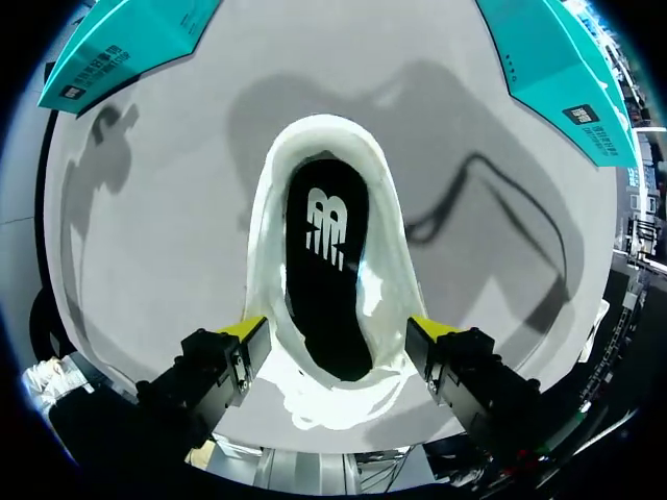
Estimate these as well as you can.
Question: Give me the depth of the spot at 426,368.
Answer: Roughly 8.0 cm from the viewpoint.

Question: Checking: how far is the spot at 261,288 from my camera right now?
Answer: Somewhere near 11.4 cm.

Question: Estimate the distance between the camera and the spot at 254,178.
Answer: About 18.6 cm from the camera.

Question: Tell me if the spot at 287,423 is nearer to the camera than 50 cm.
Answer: yes

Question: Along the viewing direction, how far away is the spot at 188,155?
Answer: It's about 17.7 cm away.

